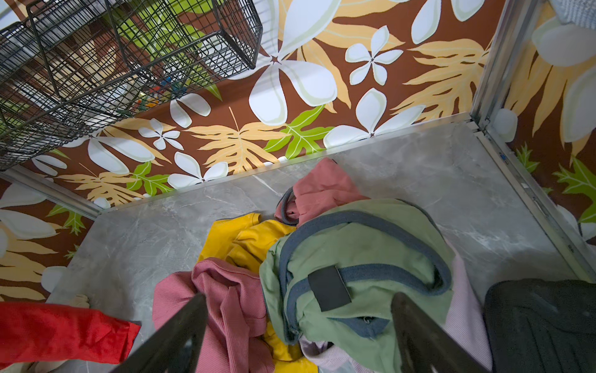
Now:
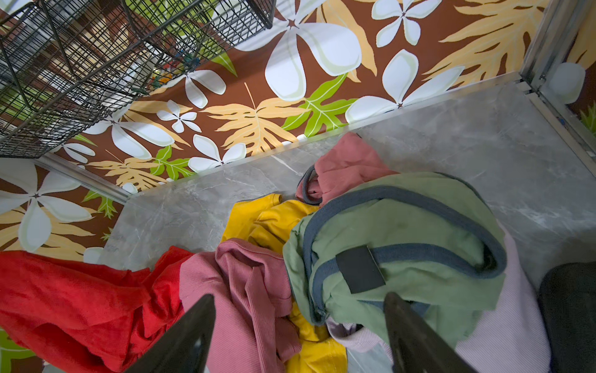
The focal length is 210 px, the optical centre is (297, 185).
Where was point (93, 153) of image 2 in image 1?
[65, 166]
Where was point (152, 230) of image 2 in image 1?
[124, 248]
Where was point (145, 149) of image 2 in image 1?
[123, 164]
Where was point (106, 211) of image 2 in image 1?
[73, 227]
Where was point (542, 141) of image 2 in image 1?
[486, 174]
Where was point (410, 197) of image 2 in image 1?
[374, 222]
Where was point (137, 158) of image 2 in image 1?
[114, 173]
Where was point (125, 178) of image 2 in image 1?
[98, 192]
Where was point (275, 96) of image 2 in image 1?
[258, 120]
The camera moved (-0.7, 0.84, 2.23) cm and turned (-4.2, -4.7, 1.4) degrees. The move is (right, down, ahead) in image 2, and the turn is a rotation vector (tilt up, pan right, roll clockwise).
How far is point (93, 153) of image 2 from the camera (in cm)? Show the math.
Same point in image 1: (65, 166)
Lens distortion: small
With the camera's turn undone = (65, 166) rotated by (4.2, 4.7, -1.4) degrees = (98, 158)
Parallax in x = 98 - 93 = 5 px, too small to triangulate
Depth ≈ 63.3 cm
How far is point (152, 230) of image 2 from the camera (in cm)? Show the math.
Same point in image 1: (124, 248)
Lens distortion: small
With the camera's turn undone = (124, 248) rotated by (4.2, 4.7, -1.4) degrees = (155, 232)
Parallax in x = 155 - 152 = 3 px, too small to triangulate
Depth ≈ 61.0 cm
